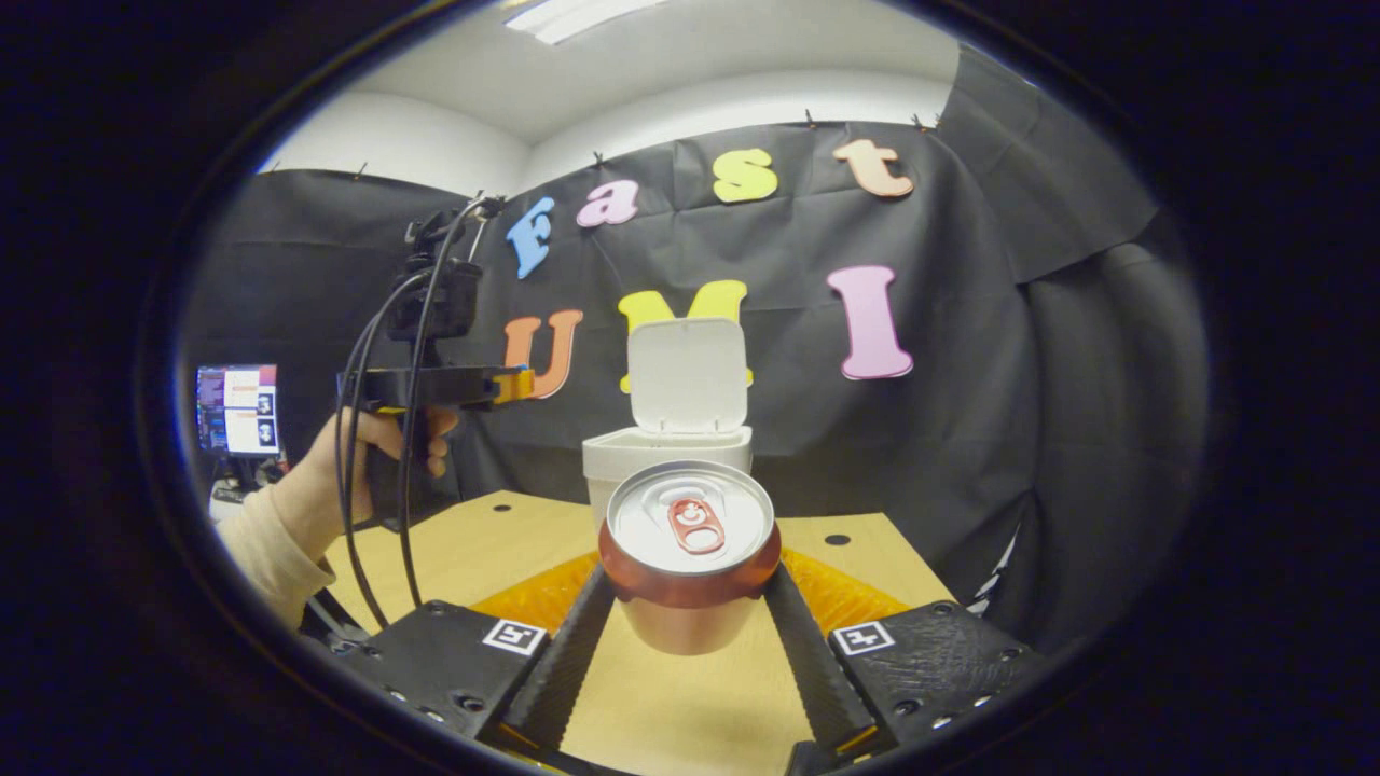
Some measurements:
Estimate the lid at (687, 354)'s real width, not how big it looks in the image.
~0.18 metres
